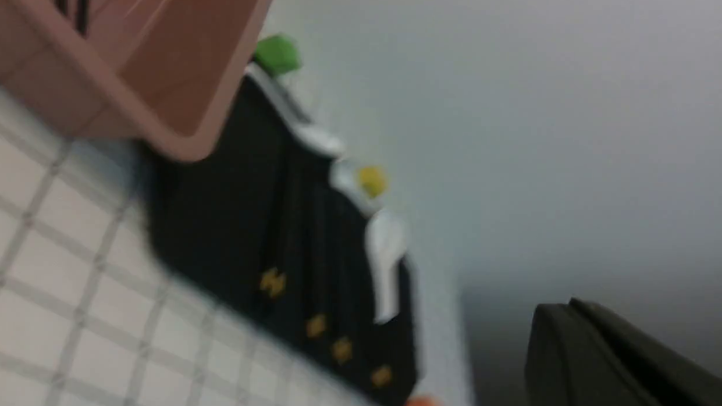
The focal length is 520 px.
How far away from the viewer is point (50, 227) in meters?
0.297

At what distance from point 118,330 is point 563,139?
65.8 centimetres

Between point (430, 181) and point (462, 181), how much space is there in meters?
0.051

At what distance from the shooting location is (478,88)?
726mm

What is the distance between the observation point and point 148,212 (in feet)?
1.217

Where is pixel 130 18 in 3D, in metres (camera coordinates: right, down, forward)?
(-0.177, -0.142, 0.409)

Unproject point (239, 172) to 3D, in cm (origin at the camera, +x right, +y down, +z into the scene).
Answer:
(-11.1, -2.8, 48.5)

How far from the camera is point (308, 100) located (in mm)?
732

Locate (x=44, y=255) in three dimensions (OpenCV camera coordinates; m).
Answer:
(-0.173, 0.029, 0.289)

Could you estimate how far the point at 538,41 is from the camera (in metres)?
0.687

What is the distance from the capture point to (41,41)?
24.9 cm

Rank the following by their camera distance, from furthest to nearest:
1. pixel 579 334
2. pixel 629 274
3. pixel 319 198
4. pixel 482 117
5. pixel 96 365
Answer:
1. pixel 629 274
2. pixel 482 117
3. pixel 319 198
4. pixel 96 365
5. pixel 579 334

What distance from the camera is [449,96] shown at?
734 mm

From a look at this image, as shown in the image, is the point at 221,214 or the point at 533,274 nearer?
the point at 221,214

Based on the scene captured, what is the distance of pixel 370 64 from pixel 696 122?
0.473 m

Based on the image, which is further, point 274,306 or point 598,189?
point 598,189

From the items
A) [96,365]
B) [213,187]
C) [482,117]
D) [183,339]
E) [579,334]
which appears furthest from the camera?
[482,117]

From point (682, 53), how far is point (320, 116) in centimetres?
48.9

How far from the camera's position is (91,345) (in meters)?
0.303

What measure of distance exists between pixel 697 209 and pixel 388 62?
56.3 cm

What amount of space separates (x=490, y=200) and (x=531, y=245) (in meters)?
0.132

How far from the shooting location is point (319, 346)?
0.553 metres

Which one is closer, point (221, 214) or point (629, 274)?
point (221, 214)
